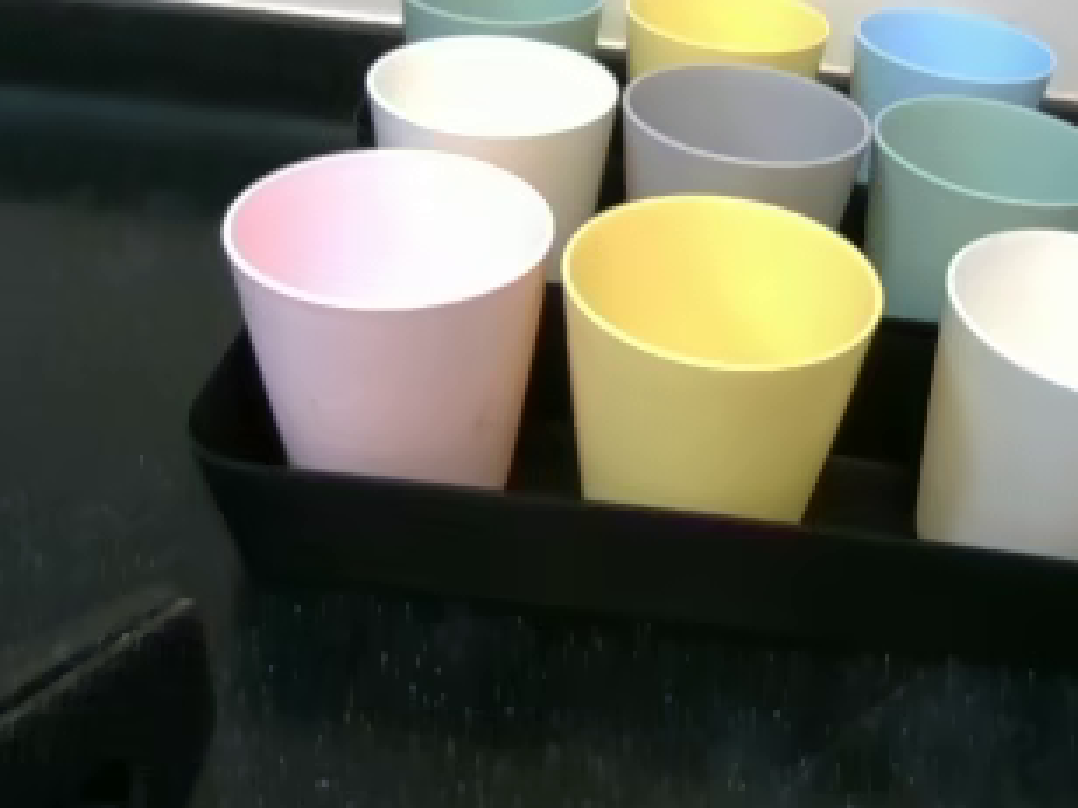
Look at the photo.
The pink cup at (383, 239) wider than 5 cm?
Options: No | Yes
Yes
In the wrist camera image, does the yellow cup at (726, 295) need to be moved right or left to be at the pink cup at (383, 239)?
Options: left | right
left
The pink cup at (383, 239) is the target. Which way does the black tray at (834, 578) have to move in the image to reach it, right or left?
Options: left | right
left
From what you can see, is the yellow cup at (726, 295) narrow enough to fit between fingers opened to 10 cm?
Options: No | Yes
Yes
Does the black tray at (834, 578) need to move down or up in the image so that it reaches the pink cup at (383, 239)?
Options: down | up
up
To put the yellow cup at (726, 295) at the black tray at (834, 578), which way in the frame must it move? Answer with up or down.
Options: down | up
down
